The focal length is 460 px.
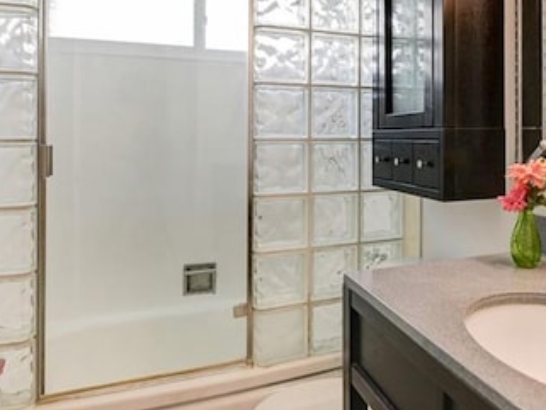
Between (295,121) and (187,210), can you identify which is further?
(187,210)

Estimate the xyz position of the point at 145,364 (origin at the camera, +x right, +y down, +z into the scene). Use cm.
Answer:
(-53, 69, 221)

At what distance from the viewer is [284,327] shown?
6.02 ft

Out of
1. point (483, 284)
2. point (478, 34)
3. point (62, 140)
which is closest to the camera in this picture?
point (483, 284)

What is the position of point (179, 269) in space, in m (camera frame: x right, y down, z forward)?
(-0.45, 0.32, 2.50)

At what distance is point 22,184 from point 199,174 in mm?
922

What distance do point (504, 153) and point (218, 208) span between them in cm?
156

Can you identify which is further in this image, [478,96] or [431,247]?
[431,247]

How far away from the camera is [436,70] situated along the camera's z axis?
3.82ft

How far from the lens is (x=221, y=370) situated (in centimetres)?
182

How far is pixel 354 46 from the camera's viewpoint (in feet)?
5.72

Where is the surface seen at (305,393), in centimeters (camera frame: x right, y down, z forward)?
(12, 60, 154)

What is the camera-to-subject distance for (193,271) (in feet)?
8.19

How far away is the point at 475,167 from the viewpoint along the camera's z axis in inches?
46.7

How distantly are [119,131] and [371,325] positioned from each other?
1.80 m

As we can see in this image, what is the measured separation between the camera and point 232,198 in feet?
8.00

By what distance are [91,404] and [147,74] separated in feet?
4.78

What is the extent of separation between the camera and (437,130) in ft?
3.85

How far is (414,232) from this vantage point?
1.86 meters

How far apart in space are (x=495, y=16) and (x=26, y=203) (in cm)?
158

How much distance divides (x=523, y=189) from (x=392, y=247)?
0.95 metres

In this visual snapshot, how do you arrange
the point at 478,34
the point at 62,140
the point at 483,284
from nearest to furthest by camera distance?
1. the point at 483,284
2. the point at 478,34
3. the point at 62,140

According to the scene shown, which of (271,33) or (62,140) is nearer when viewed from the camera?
(271,33)
